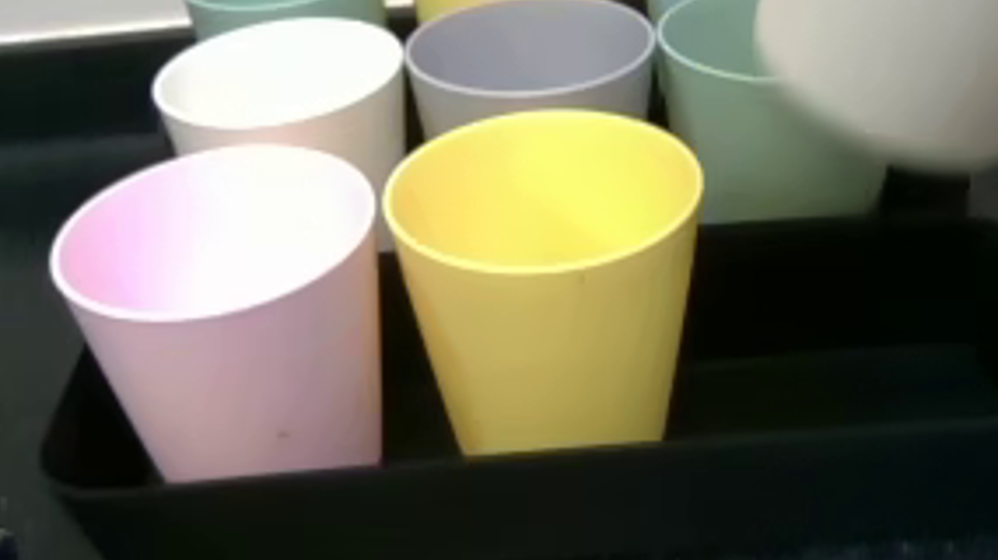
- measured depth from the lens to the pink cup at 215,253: 29.4 centimeters.
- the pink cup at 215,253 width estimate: 6.6 centimeters.
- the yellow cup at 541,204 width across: 6.2 centimeters.
